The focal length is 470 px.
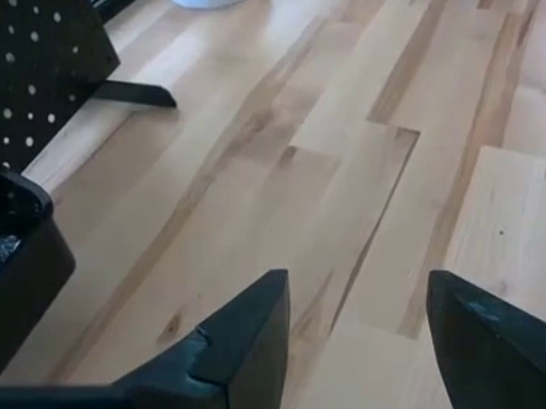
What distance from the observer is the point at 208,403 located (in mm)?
52

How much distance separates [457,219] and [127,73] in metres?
0.33

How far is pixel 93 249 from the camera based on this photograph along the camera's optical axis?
1.046 feet

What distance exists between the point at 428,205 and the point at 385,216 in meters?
0.03

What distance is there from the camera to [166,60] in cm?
45.8

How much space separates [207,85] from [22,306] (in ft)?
0.85

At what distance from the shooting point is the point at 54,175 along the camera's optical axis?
37.3cm

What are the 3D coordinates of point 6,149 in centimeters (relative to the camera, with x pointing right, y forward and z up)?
(-17.8, 33.4, 3.7)

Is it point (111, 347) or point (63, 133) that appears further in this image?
point (63, 133)

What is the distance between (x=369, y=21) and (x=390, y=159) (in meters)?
0.19

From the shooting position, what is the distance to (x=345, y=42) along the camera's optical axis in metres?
0.43

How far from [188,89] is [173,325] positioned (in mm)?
225

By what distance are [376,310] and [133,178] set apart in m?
0.20

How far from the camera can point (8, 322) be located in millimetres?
207

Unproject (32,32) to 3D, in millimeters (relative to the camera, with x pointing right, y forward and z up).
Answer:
(-165, 342, 119)

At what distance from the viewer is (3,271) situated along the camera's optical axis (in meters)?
0.20

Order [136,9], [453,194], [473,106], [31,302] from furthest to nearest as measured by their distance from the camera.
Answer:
[136,9]
[473,106]
[453,194]
[31,302]

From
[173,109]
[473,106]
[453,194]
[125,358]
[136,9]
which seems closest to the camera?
[125,358]

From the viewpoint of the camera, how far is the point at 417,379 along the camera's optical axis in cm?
22.8

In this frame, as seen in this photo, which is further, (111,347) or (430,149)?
(430,149)

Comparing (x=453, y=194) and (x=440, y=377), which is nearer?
(x=440, y=377)

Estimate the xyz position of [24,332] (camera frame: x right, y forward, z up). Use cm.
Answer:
(-10.9, 21.7, -5.7)

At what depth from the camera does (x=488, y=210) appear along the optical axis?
286 mm
